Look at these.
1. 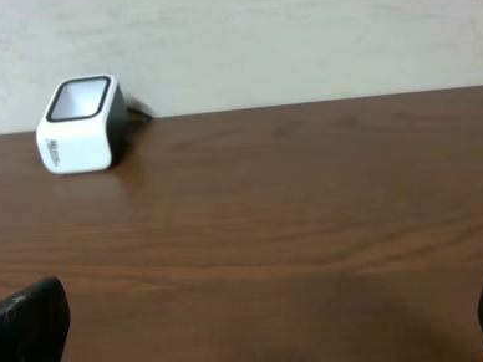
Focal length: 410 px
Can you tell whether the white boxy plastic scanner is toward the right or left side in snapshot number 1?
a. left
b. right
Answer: a
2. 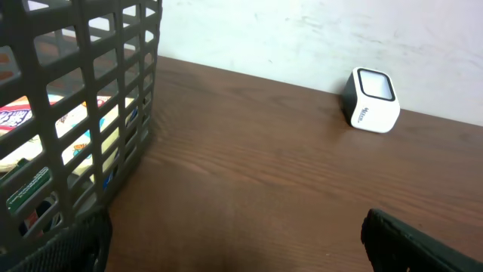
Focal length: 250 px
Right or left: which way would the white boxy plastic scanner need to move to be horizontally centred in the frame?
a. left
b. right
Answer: a
